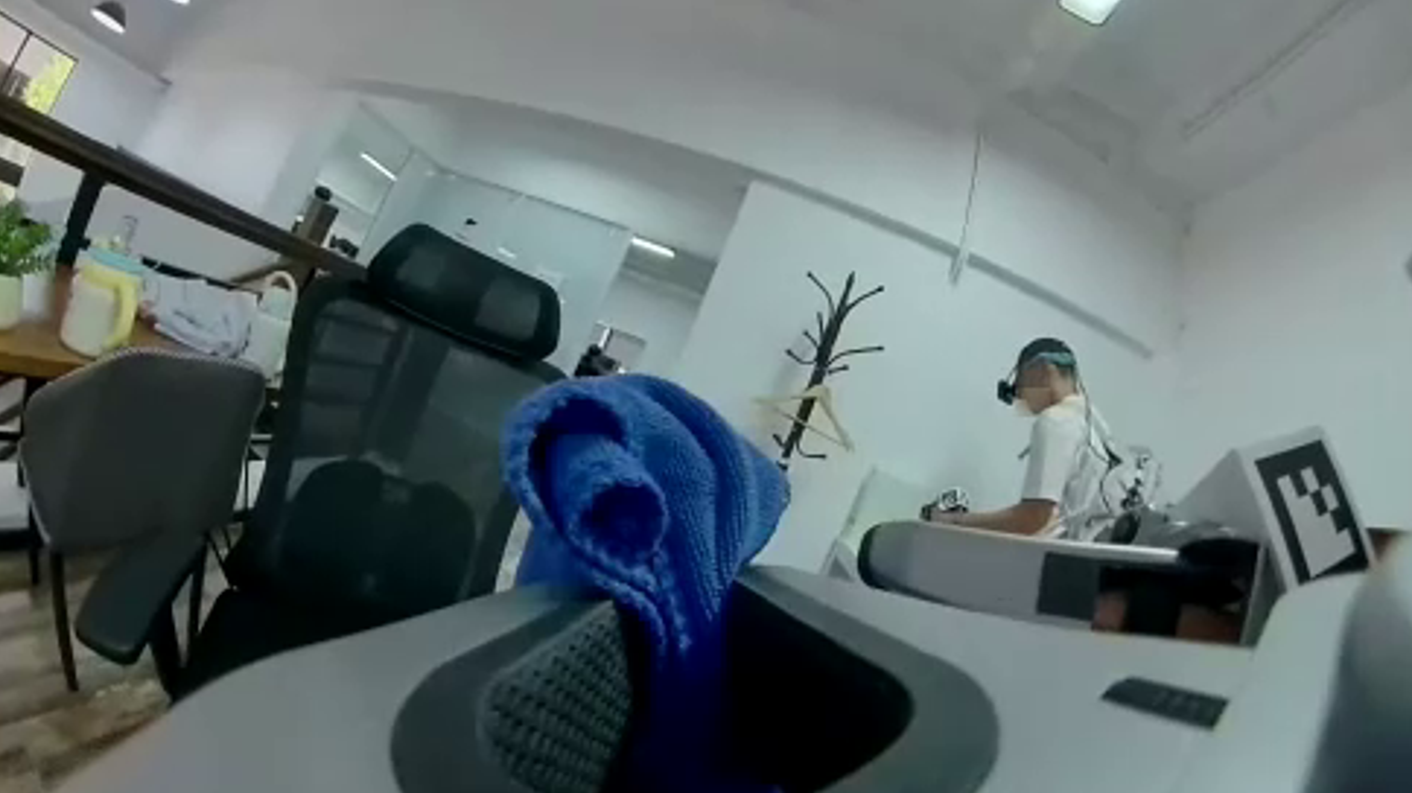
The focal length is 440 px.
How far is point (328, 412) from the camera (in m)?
0.607
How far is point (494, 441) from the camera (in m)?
0.786
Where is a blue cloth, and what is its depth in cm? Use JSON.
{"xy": [643, 497], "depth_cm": 8.4}
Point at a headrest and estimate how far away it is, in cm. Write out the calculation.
Location: (424, 272)
Opposite edges: (381, 253), (554, 338)
Apparent size = √((554 - 381)² + (338 - 253)²) = 193 px
True size ≈ 33.7 cm
Distance from the camera = focal length · true size / apparent size = 440 · 33.7 / 193 = 76.8 cm
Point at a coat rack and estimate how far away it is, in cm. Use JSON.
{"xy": [824, 362], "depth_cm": 159.6}
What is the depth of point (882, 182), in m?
1.864
